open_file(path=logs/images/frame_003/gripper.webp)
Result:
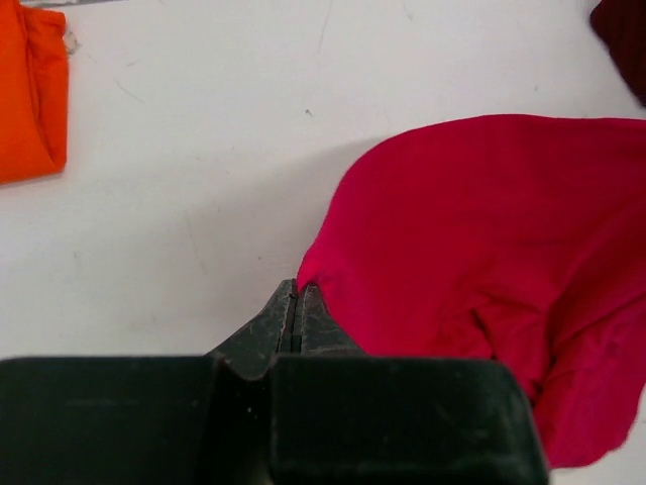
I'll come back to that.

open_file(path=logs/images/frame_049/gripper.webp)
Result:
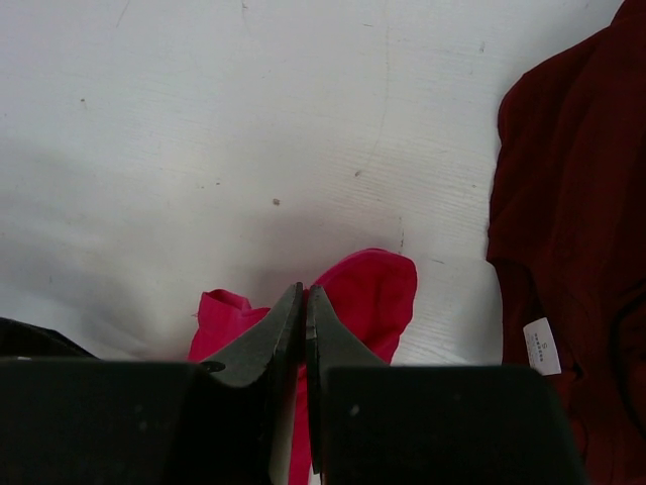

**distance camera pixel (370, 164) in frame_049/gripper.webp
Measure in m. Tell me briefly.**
I'd say 0.323 m.

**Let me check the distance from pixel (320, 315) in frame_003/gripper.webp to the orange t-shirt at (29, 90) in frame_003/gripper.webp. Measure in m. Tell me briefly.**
I'd say 0.413 m.

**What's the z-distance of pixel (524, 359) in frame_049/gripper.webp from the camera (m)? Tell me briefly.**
Estimated at 0.246 m.

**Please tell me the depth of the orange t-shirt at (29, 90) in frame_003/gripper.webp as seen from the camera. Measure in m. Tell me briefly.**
About 0.371 m.

